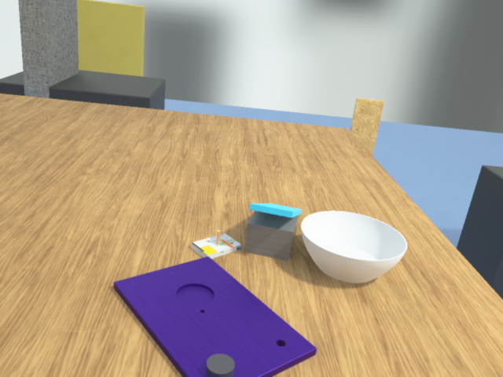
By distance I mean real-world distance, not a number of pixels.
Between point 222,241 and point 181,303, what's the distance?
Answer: About 6.5 inches
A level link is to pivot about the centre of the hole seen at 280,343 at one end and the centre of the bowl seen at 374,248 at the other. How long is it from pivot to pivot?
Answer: About 8.6 inches
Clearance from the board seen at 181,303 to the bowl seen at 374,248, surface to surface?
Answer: About 4.2 inches
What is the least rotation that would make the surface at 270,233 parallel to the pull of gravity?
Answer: About 0°
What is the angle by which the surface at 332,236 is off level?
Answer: About 55°
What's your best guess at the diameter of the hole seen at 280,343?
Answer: About 0.4 inches
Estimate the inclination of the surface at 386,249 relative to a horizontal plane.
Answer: About 58°
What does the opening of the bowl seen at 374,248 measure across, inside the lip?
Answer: About 5.8 inches
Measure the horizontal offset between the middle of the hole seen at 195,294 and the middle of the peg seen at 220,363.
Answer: About 5.0 inches
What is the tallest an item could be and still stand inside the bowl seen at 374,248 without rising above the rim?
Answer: About 1.8 inches
